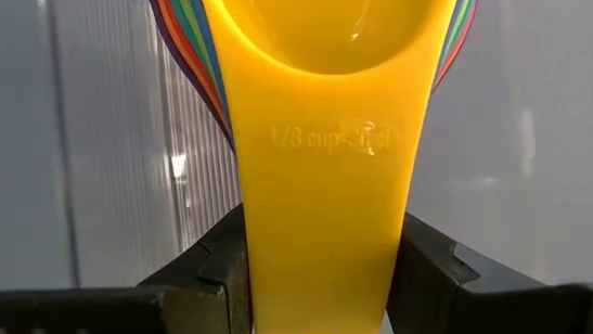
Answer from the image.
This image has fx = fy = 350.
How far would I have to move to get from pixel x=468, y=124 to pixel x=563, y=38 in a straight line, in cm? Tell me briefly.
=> Best guess: 10.7 centimetres.
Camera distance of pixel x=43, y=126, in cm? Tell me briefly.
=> Approximately 19.1 centimetres.
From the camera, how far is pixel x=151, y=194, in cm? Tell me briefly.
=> Looks like 20.0 centimetres.
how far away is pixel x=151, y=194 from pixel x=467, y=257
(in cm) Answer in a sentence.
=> I'd say 17.4 centimetres.
